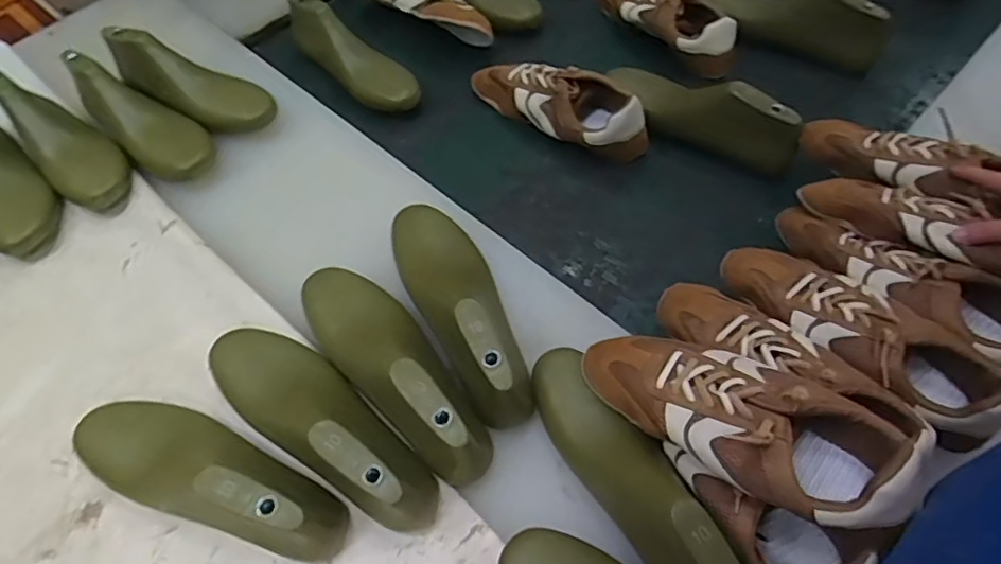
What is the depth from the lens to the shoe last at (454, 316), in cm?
60.5
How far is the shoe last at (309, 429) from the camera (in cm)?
54.8
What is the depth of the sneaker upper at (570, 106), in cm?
82.0
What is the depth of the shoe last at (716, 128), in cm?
79.0
